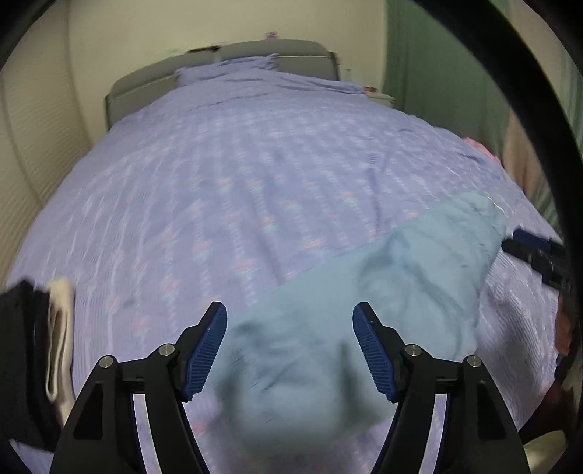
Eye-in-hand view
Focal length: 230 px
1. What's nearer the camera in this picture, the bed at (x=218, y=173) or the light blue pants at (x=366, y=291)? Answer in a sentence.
The light blue pants are the nearer one.
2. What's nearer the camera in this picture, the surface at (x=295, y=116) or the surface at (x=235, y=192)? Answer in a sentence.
The surface at (x=235, y=192) is the nearer one.
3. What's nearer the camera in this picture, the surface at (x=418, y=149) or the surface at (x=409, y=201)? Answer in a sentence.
The surface at (x=409, y=201) is the nearer one.
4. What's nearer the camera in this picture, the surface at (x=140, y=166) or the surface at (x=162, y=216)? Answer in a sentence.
The surface at (x=162, y=216) is the nearer one.
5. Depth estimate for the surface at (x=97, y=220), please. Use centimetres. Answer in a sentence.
The surface at (x=97, y=220) sits about 33.9 cm away.
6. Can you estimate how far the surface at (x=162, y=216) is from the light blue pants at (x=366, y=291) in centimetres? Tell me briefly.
Straight line: 33.1 cm.
